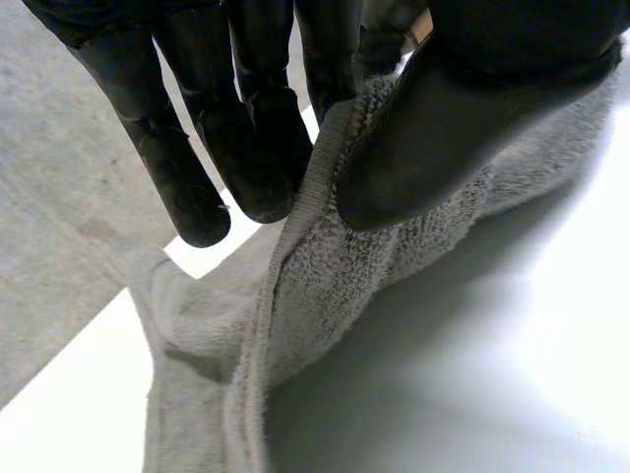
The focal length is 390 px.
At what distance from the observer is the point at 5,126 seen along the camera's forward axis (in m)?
0.57

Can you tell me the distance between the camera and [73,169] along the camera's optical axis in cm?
62.7

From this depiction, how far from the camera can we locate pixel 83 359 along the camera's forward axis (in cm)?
52.4

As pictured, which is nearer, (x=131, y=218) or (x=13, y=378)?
(x=13, y=378)

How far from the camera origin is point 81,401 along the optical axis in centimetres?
42.8

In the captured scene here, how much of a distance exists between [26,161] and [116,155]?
0.13 meters

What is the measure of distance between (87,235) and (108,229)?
0.04 m

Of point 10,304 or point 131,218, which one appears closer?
point 10,304

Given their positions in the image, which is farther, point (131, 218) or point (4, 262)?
point (131, 218)

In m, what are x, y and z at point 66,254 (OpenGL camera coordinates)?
(-0.400, -0.024, -0.614)

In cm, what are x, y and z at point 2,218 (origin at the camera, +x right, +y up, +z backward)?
(-46.1, 3.2, -56.3)

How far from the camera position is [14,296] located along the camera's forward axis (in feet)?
1.86

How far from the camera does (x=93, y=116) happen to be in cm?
65.2

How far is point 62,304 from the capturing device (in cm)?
60.7

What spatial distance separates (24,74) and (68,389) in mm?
479

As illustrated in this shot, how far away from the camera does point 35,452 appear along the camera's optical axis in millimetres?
395
